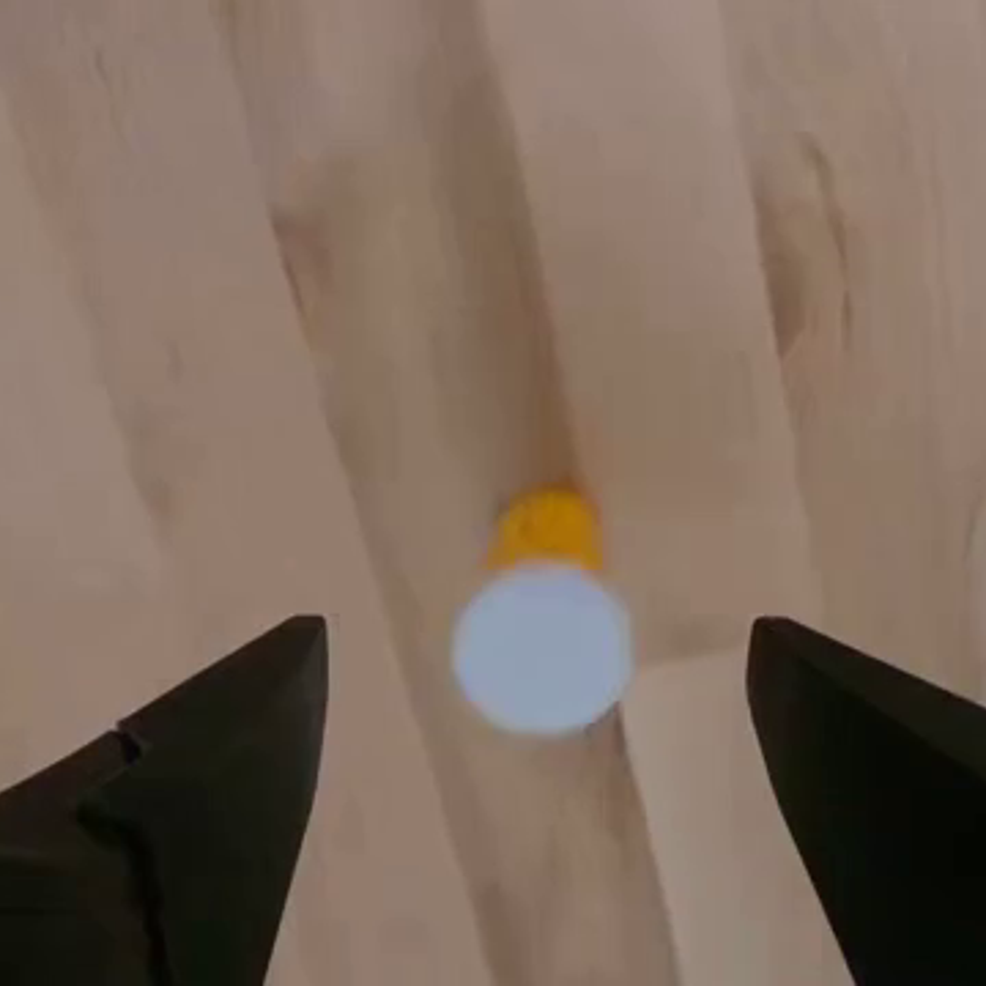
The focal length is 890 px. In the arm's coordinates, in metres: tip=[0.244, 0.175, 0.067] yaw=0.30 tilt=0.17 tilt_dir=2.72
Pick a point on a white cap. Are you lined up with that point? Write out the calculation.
White cap: at (546, 650)
Spot straight below the gripper: (557, 596)
Offset right in the image ≈ -0.001 m
Offset up in the image ≈ -0.008 m
Image right, in the arm's axes = (cos(yaw), sin(yaw)) = (cos(0.30), sin(0.30)) = (0.955, 0.296)
Image up, in the arm's axes = (-sin(yaw), cos(yaw)) = (-0.296, 0.955)
Move = offset right * image right + offset up * image up = -0.001 * (0.955, 0.296) + (-0.008) * (-0.296, 0.955) = (0.001, -0.008) m
New position = tip + move = (0.244, 0.175) + (0.001, -0.008) = (0.245, 0.167) m
Length of the move = sqrt(0.001^2 + (-0.008)^2) = 0.008 m
Lined up (within 0.02 m)? 0.008 < 0.02, so yes
